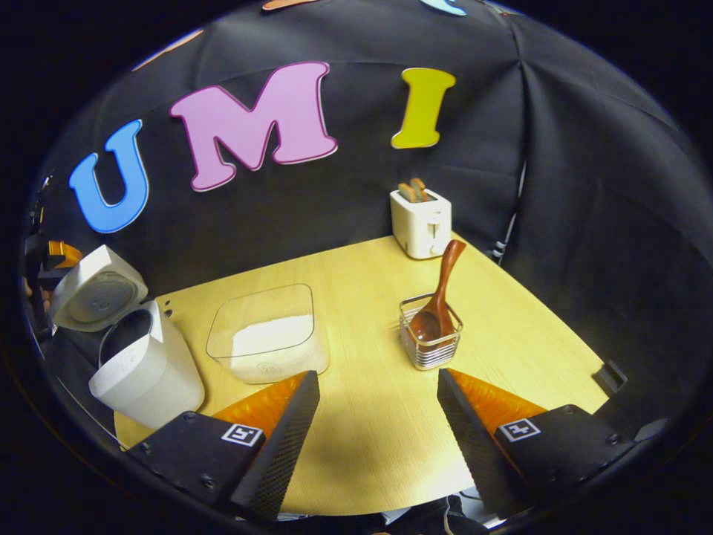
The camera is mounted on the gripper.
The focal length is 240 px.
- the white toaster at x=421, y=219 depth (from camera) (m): 0.555
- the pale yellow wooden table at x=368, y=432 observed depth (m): 0.272
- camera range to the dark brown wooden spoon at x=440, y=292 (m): 0.339
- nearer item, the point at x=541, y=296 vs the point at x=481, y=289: point at x=481, y=289
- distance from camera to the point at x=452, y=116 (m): 0.509
